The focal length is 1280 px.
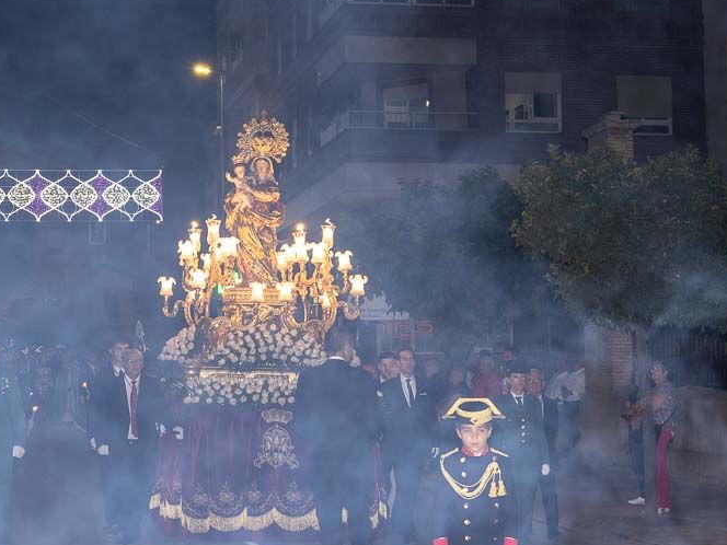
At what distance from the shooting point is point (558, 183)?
2235 cm

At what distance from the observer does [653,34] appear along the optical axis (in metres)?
37.2

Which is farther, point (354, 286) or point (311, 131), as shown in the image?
point (311, 131)

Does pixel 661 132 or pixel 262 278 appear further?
pixel 661 132

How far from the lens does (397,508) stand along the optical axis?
42.8ft

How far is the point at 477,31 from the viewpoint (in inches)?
1425

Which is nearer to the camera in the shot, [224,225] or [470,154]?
[224,225]

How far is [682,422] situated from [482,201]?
1101 centimetres

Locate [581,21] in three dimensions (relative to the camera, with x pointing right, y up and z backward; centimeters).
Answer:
(619, 715, -3694)

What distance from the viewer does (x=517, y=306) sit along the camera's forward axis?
1170 inches

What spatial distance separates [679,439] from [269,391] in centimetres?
958

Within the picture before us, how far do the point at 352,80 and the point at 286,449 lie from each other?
24.7 metres

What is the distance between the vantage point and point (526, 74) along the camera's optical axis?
3661cm

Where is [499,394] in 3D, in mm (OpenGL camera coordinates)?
(1331, -1198, -12711)

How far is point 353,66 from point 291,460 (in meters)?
24.2

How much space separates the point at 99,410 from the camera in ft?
42.7

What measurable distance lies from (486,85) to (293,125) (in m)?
9.54

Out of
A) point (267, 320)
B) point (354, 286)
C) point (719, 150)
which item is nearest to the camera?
point (267, 320)

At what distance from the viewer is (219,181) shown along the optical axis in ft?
147

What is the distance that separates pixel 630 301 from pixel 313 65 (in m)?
20.8

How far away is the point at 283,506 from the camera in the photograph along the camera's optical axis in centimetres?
1269

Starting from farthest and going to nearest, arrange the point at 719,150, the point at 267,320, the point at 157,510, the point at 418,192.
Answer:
the point at 719,150
the point at 418,192
the point at 267,320
the point at 157,510

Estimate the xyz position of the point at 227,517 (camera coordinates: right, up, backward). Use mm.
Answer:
(-1359, -2441, -12707)
